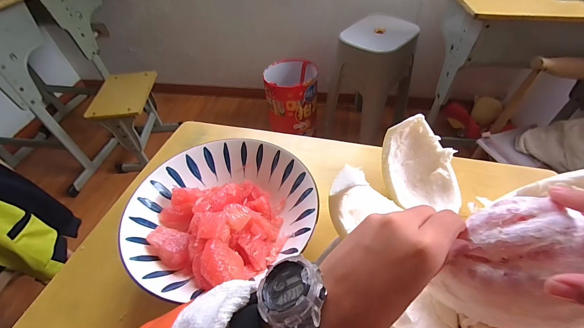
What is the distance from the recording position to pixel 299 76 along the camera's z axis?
1.39 meters

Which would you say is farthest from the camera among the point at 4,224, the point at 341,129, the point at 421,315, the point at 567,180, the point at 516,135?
the point at 341,129

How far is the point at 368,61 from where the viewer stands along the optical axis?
1.11 meters

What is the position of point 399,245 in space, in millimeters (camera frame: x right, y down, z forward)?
(63, 48, 161)

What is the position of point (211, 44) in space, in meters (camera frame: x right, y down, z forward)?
(-0.467, -0.696, 1.635)

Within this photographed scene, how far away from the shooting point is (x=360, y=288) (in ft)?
0.54

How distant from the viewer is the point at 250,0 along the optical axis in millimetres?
1442

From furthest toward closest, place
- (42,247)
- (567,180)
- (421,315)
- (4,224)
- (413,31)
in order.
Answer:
(413,31) > (42,247) > (4,224) > (567,180) > (421,315)

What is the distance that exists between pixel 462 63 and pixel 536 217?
2.950 feet

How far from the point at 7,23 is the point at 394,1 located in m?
1.51

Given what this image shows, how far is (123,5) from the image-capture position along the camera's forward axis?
1418mm

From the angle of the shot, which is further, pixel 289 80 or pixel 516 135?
pixel 289 80

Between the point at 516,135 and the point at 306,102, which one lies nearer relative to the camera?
the point at 516,135

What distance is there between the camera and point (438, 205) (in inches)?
13.42

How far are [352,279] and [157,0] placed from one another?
1.71 meters

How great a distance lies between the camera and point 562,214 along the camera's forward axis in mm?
175

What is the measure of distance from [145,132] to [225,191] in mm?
1289

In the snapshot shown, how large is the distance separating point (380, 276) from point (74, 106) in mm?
2151

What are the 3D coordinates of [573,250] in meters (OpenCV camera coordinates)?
(0.169, 0.052, 0.164)

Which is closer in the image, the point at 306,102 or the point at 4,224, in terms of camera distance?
the point at 4,224

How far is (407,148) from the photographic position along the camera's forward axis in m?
0.37

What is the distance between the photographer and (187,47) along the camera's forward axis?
1641 mm

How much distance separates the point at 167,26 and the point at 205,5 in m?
0.25
